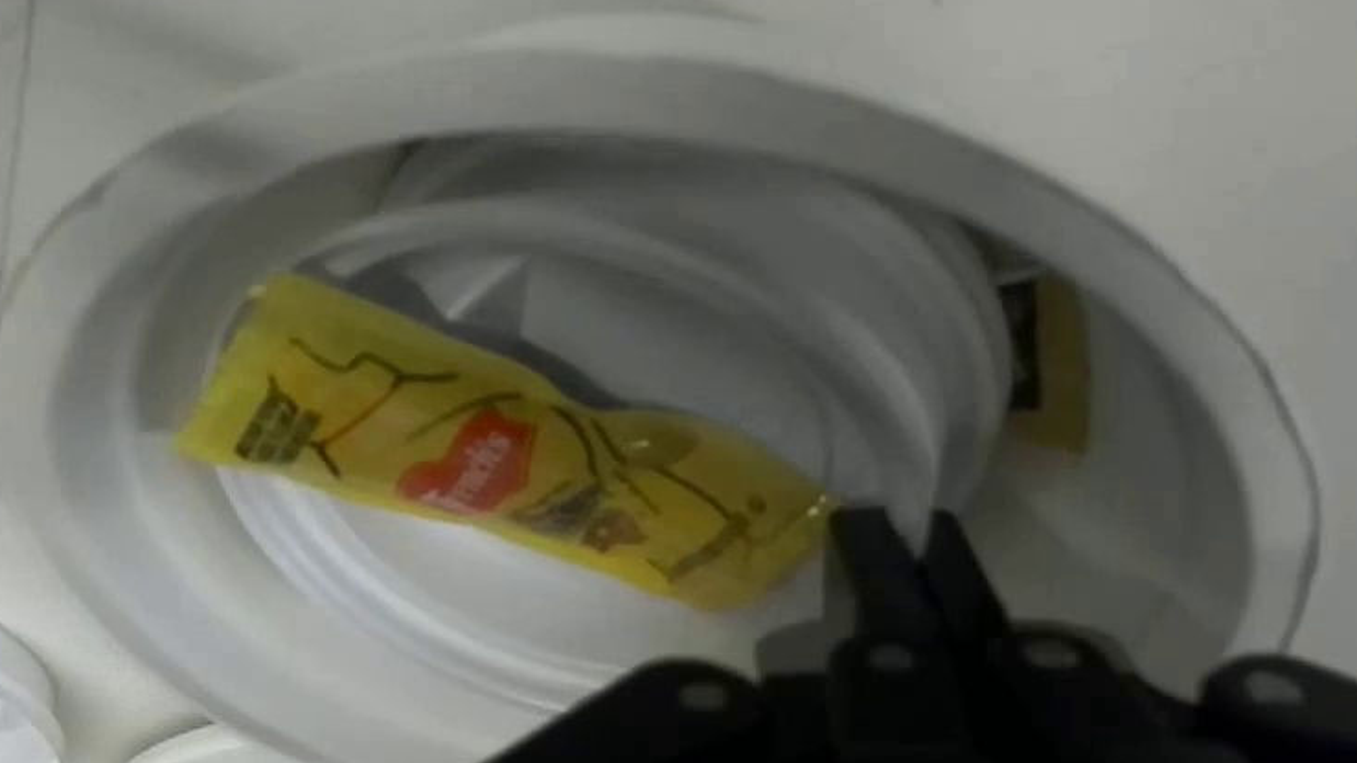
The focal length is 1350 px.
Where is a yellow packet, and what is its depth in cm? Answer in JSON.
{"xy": [523, 445], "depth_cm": 16.9}
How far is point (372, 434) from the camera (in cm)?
16.6
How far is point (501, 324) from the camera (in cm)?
17.2
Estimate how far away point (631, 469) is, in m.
0.17
